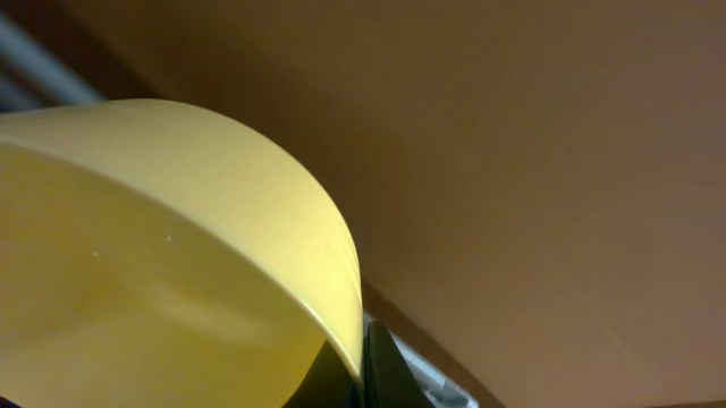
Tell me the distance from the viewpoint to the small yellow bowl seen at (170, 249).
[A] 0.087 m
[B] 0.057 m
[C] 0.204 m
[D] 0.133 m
[D]
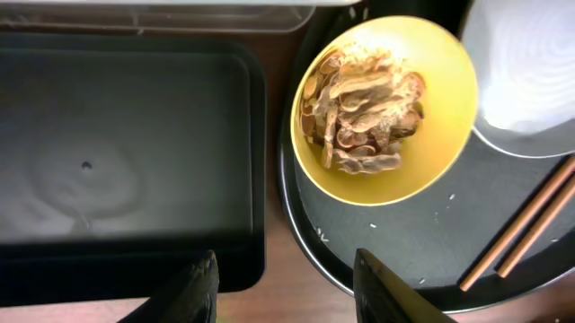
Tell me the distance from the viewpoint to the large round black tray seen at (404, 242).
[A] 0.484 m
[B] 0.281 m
[B]
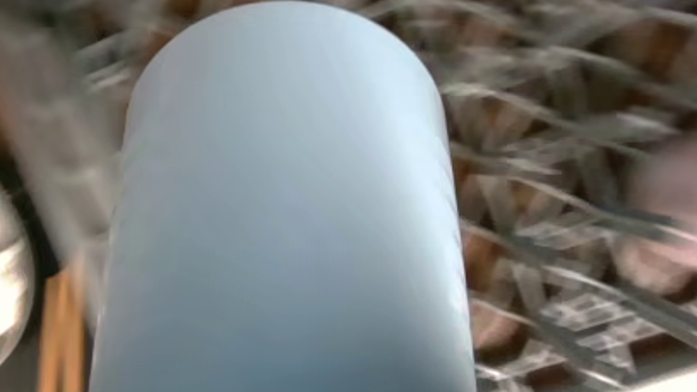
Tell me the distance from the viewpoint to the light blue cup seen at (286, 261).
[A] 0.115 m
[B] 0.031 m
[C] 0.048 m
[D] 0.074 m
[D]
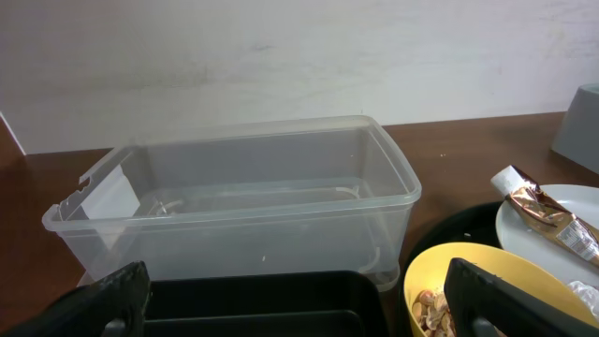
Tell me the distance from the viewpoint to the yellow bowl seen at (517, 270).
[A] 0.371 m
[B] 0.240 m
[B]
